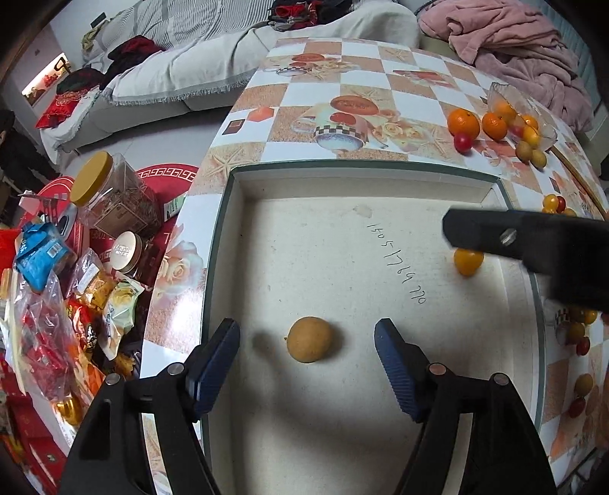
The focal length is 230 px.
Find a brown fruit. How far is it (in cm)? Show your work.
Position in the image: (309, 337)
Endpoints: (289, 332), (329, 347)
Span in pixels = √((329 − 289)² + (347 − 332)²) = 43 px
Actual span ≈ 2.3 cm
Distance from the camera = focal length × actual span / span in pixels = 230 × 2.3 / 43 = 12.3 cm
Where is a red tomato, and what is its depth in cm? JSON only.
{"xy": [464, 143], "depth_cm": 17.5}
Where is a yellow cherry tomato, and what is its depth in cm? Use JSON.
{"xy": [468, 262], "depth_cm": 12.8}
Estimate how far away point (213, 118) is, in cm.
105.2
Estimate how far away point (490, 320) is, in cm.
12.7
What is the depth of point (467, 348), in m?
0.122
